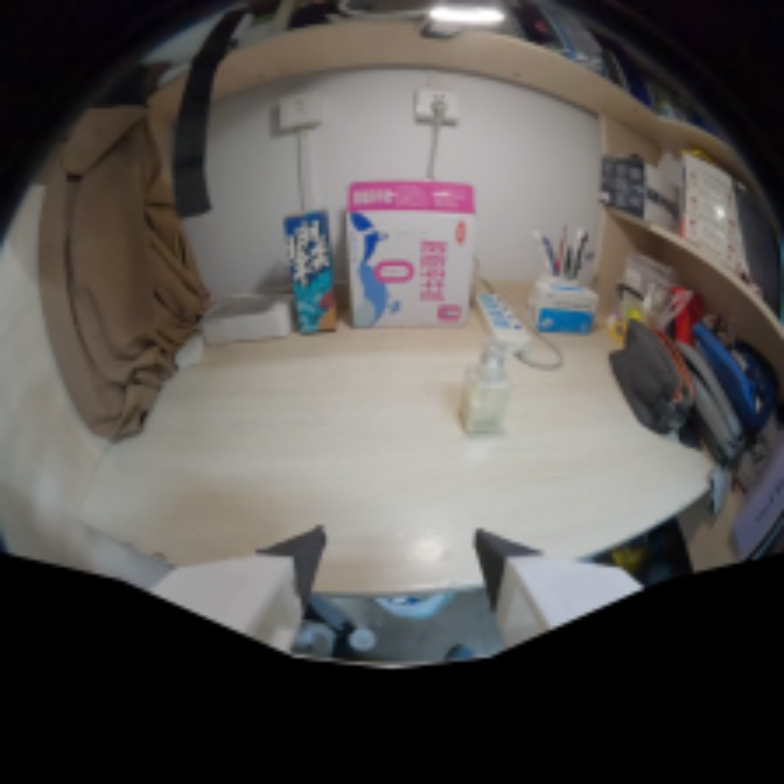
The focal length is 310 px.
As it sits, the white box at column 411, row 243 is 10.5in tall.
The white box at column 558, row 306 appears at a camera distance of 20.9in.
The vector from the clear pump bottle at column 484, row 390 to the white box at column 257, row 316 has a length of 17.4in.
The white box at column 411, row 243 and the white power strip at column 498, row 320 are 8.5in apart.
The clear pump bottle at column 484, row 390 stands 4.1in high.
